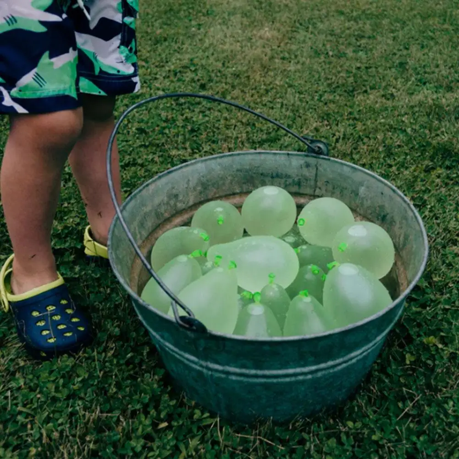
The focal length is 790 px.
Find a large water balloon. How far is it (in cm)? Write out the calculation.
Location: (258, 261)
Edges: (207, 251), (299, 267)
Span in pixels = sqrt((299 - 207)^2 + (267 - 251)^2) = 93 px
Physical span: about 12.6 cm
Distance = focal length * physical span / span in pixels = 790 * 12.6 / 93 = 107.0 cm
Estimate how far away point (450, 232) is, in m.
1.38
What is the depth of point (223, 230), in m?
1.21
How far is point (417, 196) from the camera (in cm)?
148.0
